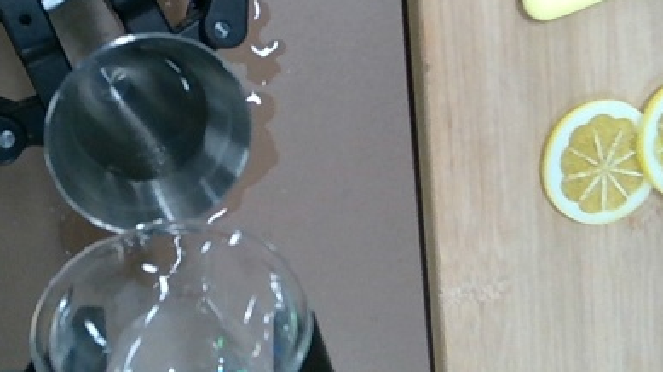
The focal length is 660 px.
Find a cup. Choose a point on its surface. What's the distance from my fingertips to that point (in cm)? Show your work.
Where the fingertips would meet: pixel (194, 344), depth: about 16.4 cm
Cup: pixel (171, 335), depth: about 13.9 cm
Ahead = object depth - fingertip depth = 13.9 - 16.4 = -2.5 cm
Right of the fingertips: about -0.3 cm
Down from the fingertips: about -1.1 cm
Distance = sqrt(ahead^2 + right^2 + down^2) = sqrt((-2.5)^2 + (-0.3)^2 + (-1.1)^2) = 2.7 cm
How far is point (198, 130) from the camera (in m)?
0.16
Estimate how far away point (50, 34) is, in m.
0.16
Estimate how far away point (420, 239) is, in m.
0.32
